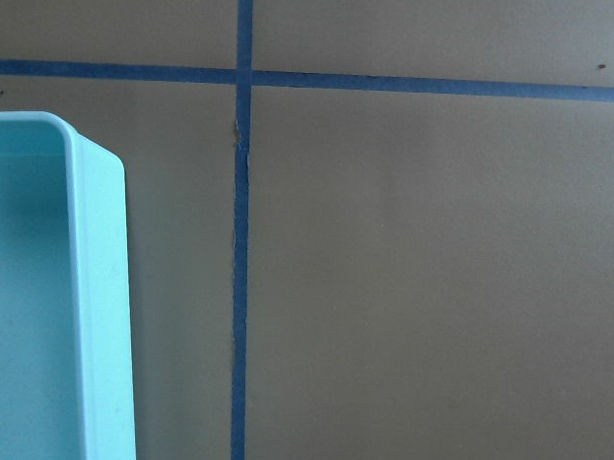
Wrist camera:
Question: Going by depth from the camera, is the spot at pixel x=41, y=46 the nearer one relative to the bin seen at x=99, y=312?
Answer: No

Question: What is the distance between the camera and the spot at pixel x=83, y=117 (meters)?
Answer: 0.309

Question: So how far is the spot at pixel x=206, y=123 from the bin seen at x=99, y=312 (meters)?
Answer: 0.142

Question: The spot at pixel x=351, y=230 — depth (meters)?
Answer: 0.328

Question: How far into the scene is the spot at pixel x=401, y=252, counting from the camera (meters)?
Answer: 0.331

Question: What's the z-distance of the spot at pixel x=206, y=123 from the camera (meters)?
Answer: 0.315

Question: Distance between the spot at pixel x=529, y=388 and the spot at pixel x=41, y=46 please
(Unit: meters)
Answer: 0.426

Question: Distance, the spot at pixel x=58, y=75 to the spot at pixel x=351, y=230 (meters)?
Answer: 0.224

